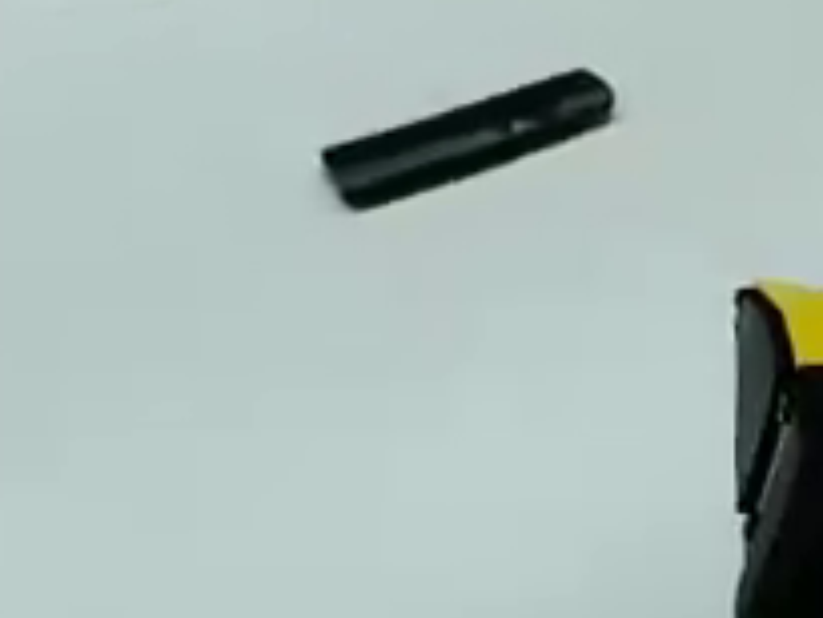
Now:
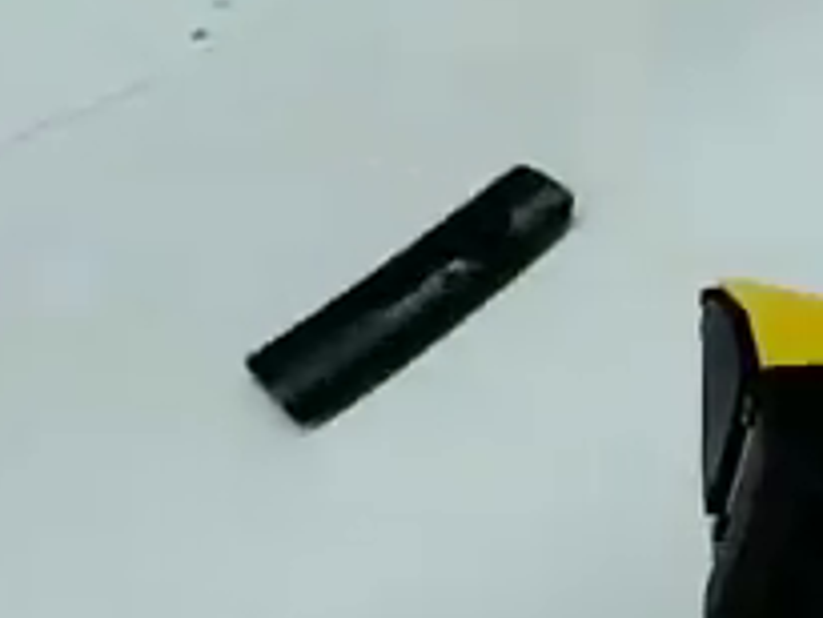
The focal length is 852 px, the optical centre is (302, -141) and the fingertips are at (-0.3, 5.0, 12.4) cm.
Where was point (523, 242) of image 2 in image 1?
[568, 122]
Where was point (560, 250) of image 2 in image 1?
[598, 135]
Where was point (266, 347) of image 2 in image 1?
[337, 146]
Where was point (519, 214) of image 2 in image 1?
[568, 103]
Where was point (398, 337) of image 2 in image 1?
[450, 163]
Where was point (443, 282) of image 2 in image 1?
[496, 134]
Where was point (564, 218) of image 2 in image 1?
[604, 113]
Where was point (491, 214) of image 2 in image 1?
[546, 97]
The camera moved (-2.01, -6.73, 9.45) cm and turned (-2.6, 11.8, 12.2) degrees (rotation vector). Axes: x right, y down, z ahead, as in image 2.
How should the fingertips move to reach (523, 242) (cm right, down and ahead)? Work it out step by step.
In image 1: (568, 122)
Lens distortion: too large to triangulate
Estimated depth ~ 31.4 cm
Right of the camera ~ 9.0 cm
Down from the camera ~ 15.6 cm
From the fingertips = (right, down, depth) - fingertips = (9.0, 15.6, 31.4) - (-0.3, 5.0, 12.4) = (9.3, 10.6, 19.0) cm
Would the fingertips close on that exact spot? no
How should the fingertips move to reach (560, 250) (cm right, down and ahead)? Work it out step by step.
In image 1: (598, 135)
Lens distortion: too large to triangulate
Estimated depth ~ 31.5 cm
Right of the camera ~ 10.7 cm
Down from the camera ~ 16.2 cm
From the fingertips = (right, down, depth) - fingertips = (10.7, 16.2, 31.5) - (-0.3, 5.0, 12.4) = (11.0, 11.2, 19.1) cm
Would the fingertips close on that exact spot? no
